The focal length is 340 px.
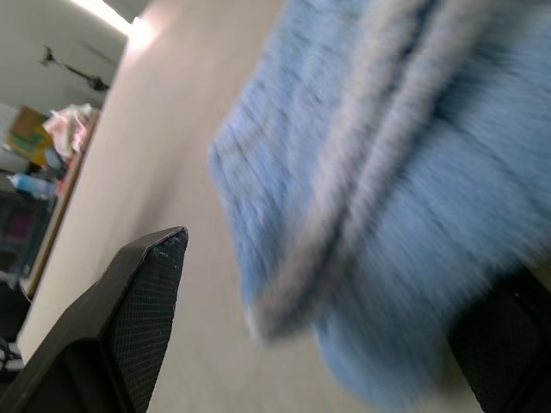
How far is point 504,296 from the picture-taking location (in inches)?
2.40

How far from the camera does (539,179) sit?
5.9 centimetres

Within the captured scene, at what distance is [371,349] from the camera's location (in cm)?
7.9

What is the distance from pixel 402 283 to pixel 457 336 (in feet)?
0.05

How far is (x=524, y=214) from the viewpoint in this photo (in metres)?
0.06

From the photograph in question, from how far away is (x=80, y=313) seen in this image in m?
0.06

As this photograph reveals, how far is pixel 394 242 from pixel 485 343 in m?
0.03

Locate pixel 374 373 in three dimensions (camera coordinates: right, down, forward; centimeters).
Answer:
(2.5, 4.1, 8.2)

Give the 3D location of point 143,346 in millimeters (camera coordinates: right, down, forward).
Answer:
(-26, 29, 69)

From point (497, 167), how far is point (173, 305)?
0.08m

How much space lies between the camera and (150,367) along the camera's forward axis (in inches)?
2.81

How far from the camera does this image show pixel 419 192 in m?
0.07

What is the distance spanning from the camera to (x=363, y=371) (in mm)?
85

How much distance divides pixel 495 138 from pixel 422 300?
3.4 cm

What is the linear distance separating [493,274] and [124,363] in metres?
0.07

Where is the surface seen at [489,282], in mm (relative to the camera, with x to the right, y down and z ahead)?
(41, 14, 62)

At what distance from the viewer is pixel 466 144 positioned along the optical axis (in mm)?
65

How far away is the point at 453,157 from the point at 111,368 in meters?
0.07
